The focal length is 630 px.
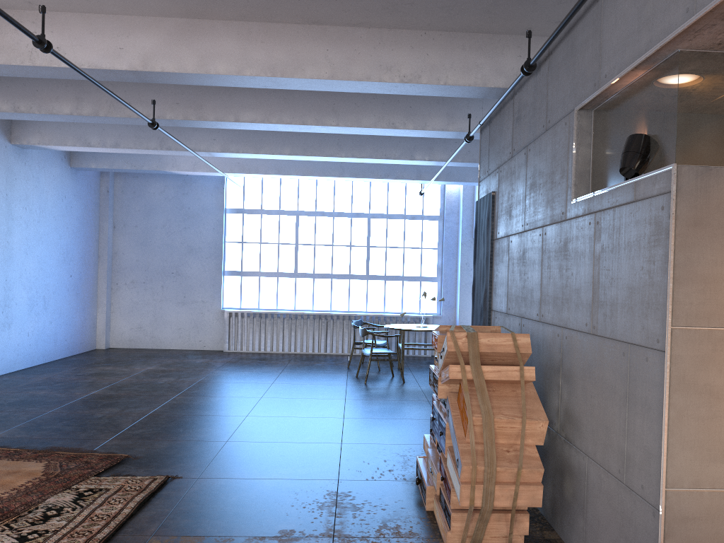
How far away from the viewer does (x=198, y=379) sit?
374 inches

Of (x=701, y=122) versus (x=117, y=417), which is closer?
(x=701, y=122)

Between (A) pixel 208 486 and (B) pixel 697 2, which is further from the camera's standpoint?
(A) pixel 208 486

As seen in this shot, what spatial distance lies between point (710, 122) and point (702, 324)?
0.95m

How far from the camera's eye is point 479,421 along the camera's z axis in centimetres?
358

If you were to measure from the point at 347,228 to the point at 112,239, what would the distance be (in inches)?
192

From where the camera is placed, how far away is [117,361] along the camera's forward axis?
1109 centimetres

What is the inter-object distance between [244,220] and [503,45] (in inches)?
333

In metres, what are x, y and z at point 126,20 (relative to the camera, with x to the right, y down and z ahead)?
(-2.42, -2.44, 5.77)

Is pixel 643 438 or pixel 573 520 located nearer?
pixel 643 438

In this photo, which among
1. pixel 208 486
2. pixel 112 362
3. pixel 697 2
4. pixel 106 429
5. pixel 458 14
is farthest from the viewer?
pixel 112 362

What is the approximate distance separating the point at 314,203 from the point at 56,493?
951cm

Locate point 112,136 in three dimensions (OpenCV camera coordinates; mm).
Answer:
(-4191, -2264, 9506)

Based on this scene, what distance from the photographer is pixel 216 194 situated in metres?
13.1

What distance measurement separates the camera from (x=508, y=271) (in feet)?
18.2

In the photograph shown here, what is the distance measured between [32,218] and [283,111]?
521 centimetres

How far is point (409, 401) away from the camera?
8285 millimetres

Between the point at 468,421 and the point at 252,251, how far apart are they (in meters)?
10.4

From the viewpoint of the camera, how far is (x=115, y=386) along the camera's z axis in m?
8.71

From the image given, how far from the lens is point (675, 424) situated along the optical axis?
8.88 feet

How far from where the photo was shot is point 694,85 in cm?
290

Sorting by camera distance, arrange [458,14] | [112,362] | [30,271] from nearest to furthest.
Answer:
[458,14], [30,271], [112,362]

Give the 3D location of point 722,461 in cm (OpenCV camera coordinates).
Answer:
(145, 77, 272)
